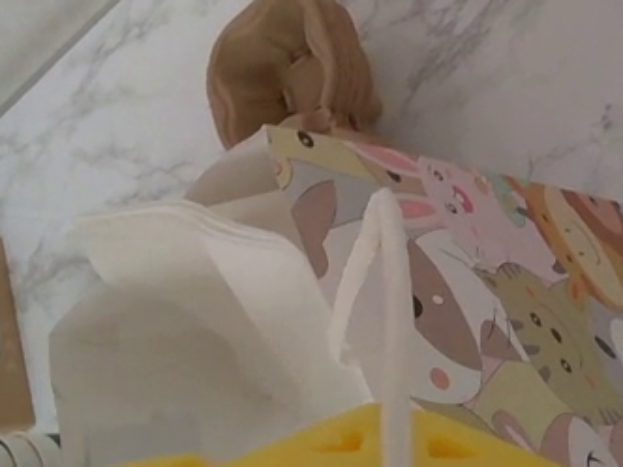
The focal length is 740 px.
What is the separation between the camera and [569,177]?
401 mm

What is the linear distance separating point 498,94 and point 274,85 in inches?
6.15

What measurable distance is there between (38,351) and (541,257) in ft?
2.048

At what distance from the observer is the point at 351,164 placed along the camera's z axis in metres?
0.186

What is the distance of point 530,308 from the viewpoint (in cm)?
20.0

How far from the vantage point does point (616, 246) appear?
0.956ft

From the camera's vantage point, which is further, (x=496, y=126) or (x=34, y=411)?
(x=34, y=411)

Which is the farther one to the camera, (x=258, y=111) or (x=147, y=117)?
(x=147, y=117)

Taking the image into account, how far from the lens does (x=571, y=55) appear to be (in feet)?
1.328

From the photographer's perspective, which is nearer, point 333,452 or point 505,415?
point 333,452

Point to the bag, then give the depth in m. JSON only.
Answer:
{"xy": [580, 286], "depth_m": 0.238}

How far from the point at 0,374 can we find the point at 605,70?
0.611m

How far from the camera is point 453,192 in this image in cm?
21.6

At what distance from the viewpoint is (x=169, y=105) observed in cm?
65.0

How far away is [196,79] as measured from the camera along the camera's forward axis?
2.067 feet

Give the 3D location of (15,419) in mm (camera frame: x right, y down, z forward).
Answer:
(-268, 168, 727)

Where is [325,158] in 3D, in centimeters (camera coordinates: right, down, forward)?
(0.4, -1.9, 18.1)

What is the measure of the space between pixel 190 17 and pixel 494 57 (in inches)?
12.18
